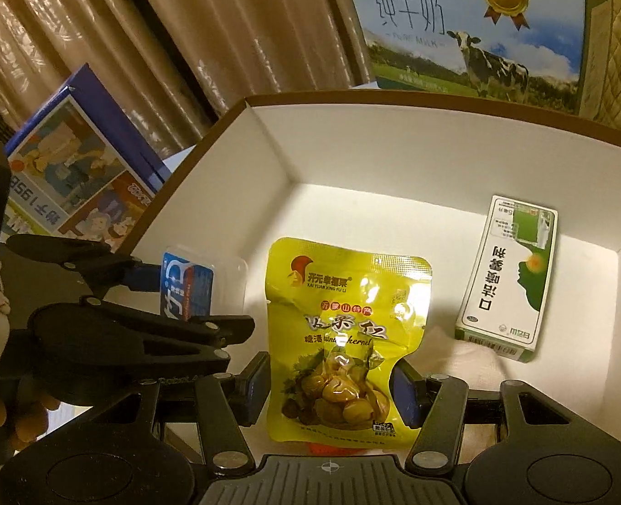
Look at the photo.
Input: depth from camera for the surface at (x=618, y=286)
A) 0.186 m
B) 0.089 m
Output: A
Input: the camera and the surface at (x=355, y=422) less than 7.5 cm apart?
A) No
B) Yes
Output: A
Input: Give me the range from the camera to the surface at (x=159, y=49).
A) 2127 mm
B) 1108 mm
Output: B
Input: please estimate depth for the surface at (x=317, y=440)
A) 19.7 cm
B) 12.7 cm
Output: B
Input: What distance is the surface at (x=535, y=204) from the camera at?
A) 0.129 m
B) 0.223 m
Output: B
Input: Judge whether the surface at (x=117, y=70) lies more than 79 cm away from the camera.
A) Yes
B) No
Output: A
